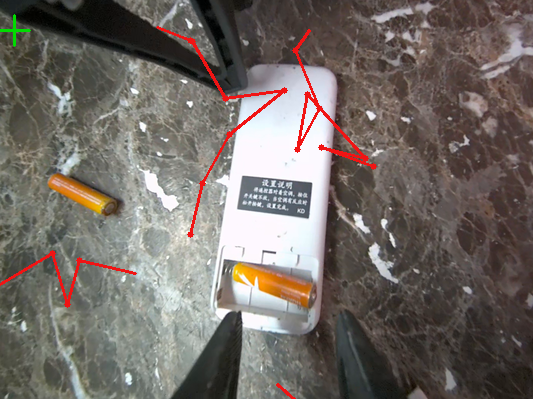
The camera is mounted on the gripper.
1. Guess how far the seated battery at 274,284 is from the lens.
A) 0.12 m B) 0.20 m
A) 0.12 m
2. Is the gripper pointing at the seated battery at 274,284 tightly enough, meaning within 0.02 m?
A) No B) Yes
B) Yes
